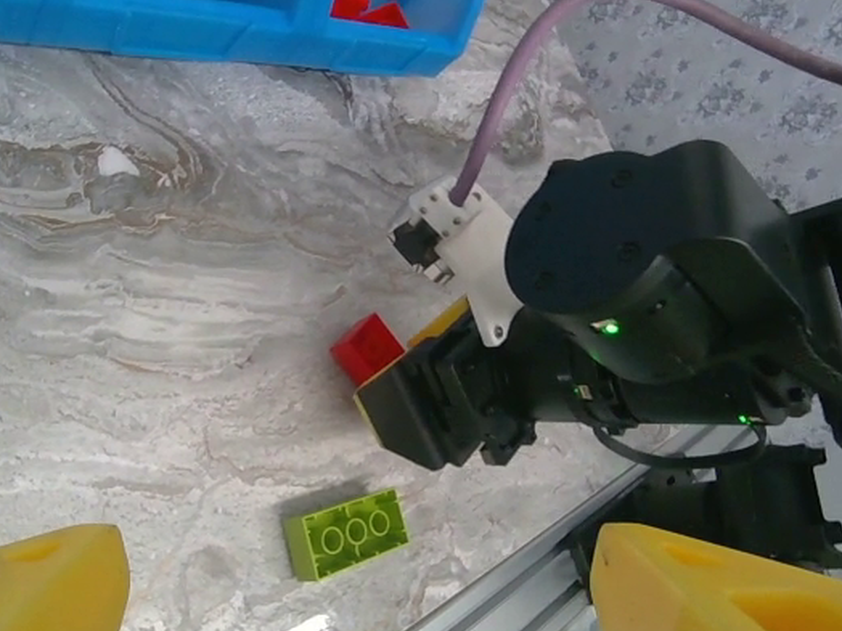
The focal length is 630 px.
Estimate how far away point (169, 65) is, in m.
0.378
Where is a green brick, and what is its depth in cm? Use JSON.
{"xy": [346, 535], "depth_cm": 32.2}
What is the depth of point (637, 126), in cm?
76.6
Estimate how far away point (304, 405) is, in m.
0.358
